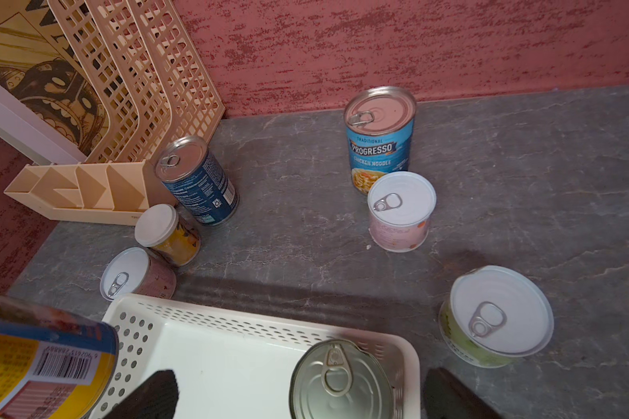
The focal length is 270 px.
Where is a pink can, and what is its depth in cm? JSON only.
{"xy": [402, 194], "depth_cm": 32.0}
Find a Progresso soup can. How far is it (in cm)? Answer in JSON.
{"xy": [378, 114], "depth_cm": 32.8}
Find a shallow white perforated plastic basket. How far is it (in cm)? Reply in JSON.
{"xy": [233, 354], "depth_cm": 33.4}
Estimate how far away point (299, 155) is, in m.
0.492
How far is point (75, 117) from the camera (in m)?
0.506
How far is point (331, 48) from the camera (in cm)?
47.3
